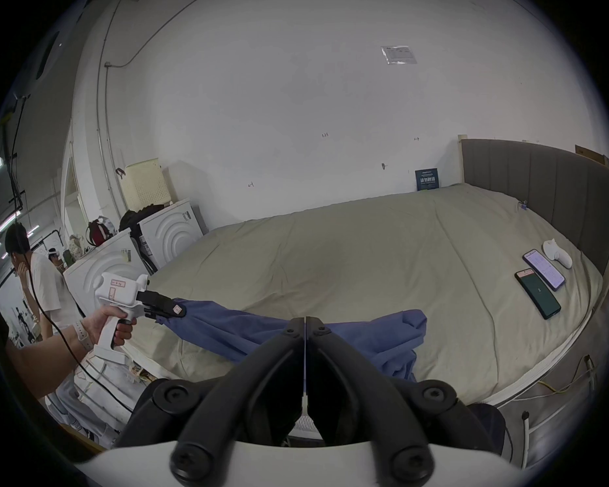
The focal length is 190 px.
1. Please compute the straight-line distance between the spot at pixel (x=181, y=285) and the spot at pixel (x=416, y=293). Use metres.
Approx. 0.860 m.
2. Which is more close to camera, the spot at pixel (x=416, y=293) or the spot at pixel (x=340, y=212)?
The spot at pixel (x=416, y=293).
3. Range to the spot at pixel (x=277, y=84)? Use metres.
Approx. 0.965 m.
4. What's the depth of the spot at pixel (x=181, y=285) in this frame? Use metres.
Approx. 0.688 m.
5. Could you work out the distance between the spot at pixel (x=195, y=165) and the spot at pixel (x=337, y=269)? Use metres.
Approx. 1.554 m.
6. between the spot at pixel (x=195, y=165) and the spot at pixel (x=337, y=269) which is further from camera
The spot at pixel (x=195, y=165).
